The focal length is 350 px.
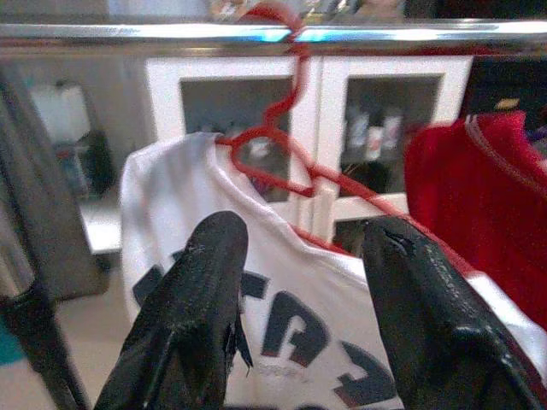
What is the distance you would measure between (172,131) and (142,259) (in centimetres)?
45.0

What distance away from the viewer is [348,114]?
865mm

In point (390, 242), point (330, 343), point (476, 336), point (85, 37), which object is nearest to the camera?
point (476, 336)

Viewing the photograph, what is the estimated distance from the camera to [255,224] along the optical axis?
286mm

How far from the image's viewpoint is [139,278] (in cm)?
34.9

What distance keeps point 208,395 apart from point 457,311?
50mm

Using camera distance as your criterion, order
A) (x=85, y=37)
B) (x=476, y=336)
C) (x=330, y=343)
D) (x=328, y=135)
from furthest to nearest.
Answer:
(x=328, y=135)
(x=330, y=343)
(x=85, y=37)
(x=476, y=336)

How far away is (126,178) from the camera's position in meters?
0.334

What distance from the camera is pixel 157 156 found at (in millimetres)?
316

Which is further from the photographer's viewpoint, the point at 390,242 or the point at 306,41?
the point at 306,41

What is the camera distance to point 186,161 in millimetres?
301

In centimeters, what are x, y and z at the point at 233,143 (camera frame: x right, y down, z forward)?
(-3.2, -4.8, 26.9)

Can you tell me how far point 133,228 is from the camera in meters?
0.342

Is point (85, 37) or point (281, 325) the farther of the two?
point (281, 325)

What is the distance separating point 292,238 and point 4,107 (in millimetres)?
919

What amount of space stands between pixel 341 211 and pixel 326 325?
651 millimetres

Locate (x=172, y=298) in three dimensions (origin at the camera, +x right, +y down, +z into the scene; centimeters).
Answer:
(-1.9, 1.7, 6.5)

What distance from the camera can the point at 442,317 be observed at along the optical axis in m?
0.061

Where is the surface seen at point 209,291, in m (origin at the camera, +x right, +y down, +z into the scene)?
(-0.012, 0.016, 0.066)

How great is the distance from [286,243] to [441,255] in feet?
0.675

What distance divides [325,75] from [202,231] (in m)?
0.729

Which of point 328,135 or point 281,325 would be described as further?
point 328,135

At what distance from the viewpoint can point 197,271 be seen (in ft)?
0.231
